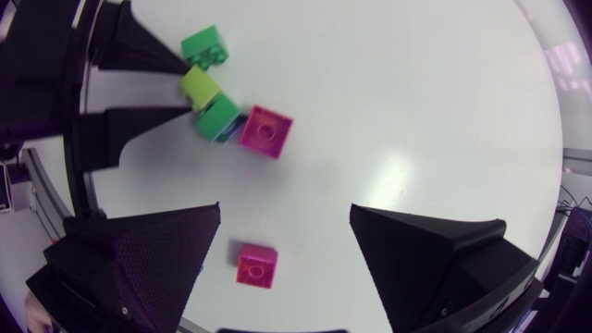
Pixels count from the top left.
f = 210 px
the spot at (214, 219) vs the lime brick @ (200, 85) nearer:
The spot at (214, 219).
distance from camera to the spot at (439, 98):
16.9 cm.
the pink brick @ (256, 266) → the lime brick @ (200, 85) length:
15.1 cm.
camera range to the pink brick @ (256, 266):
15.8 cm.
